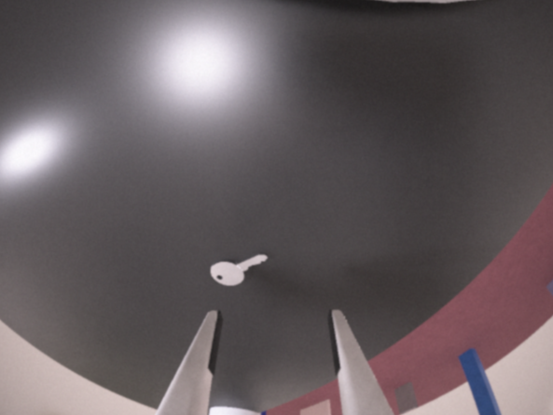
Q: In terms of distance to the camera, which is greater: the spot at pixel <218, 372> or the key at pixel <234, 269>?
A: the spot at pixel <218, 372>
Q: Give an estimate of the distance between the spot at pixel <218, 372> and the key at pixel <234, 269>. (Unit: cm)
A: 17.9 cm
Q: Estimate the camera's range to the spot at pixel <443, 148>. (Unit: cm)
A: 10.6 cm
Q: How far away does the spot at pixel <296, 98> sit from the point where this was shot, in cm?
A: 9.9 cm
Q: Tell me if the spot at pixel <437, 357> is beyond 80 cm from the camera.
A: yes
